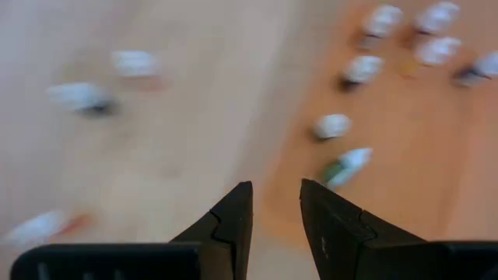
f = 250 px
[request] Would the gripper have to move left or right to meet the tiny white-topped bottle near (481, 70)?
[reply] Right
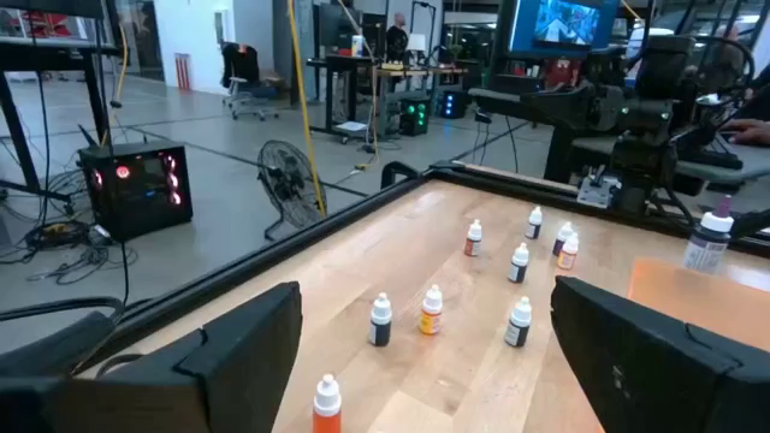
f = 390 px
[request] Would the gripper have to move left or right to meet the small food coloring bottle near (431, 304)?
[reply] Right
